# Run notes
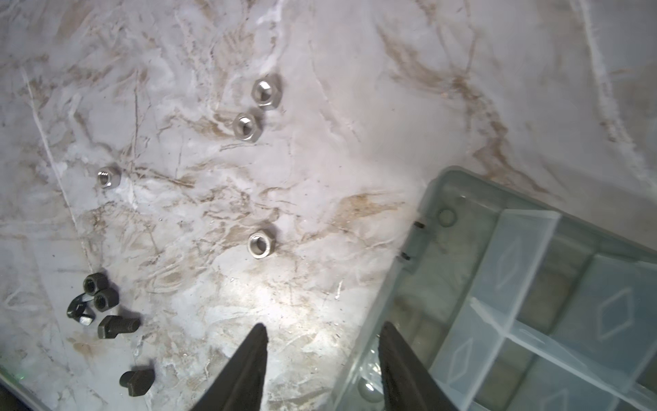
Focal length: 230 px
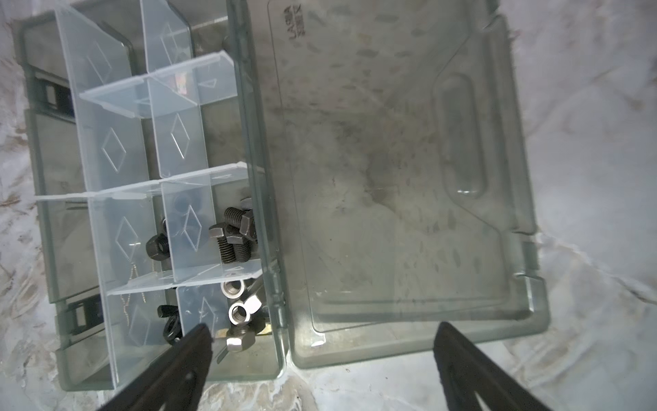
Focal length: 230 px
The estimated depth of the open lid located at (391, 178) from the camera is 0.202 meters.
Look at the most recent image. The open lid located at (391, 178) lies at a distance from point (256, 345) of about 0.183 meters.
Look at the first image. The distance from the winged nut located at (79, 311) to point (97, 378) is 0.081 meters.
